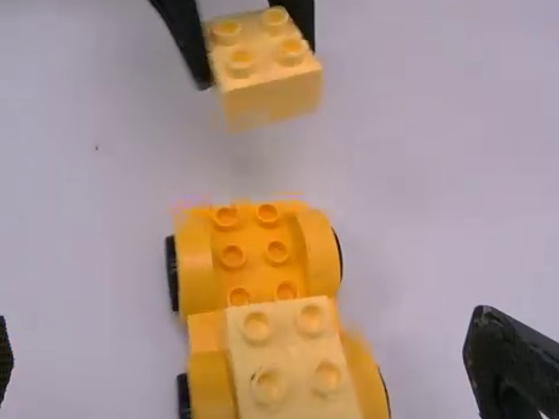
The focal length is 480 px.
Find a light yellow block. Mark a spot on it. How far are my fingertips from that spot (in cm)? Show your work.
Where the fingertips would meet: pixel (236, 335), depth ≈ 9.5 cm
Light yellow block: pixel (294, 386), depth ≈ 12.6 cm
Ahead = object depth − fingertip depth = 12.6 − 9.5 = 3.1 cm
Right of the fingertips ≈ 1.6 cm
Down from the fingertips ≈ 2.5 cm
Straight-line distance = √(ahead² + right² + down²) = √(3.1² + 1.6² + 2.5²) = 4.3 cm
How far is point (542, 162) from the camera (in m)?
0.242
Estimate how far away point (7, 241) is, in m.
0.186
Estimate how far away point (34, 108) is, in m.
0.232
